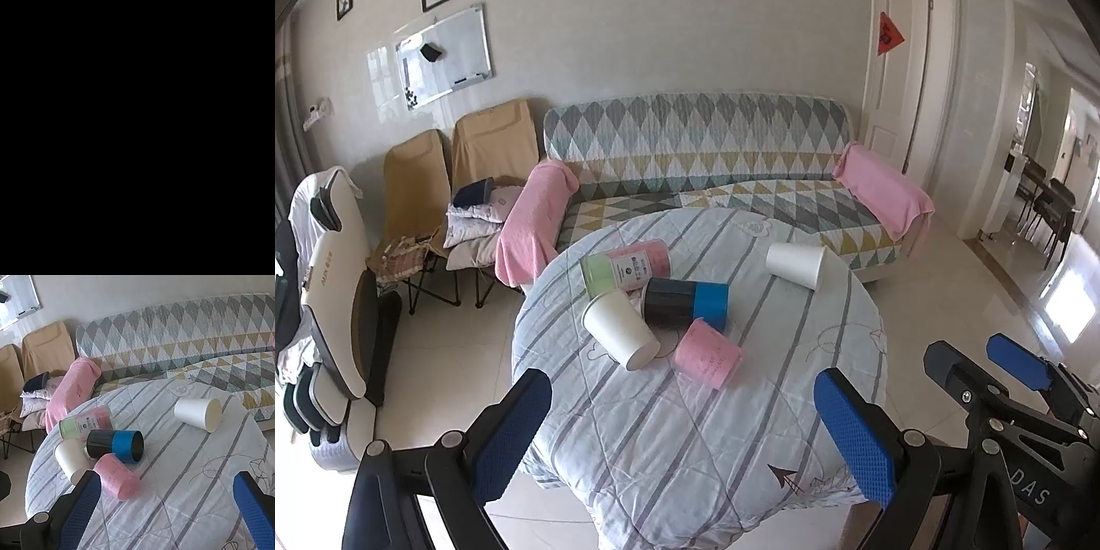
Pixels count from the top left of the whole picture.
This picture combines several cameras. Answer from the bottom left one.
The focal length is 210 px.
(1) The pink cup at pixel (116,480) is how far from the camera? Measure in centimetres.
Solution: 33.4 cm, roughly.
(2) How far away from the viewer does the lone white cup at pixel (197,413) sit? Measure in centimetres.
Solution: Roughly 42.3 cm.
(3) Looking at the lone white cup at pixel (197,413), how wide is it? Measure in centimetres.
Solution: Looks like 5.9 cm.
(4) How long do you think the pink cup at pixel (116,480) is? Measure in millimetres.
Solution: It measures roughly 86 mm.
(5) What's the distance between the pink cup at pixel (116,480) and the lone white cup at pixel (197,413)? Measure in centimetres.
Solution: About 20.3 cm apart.
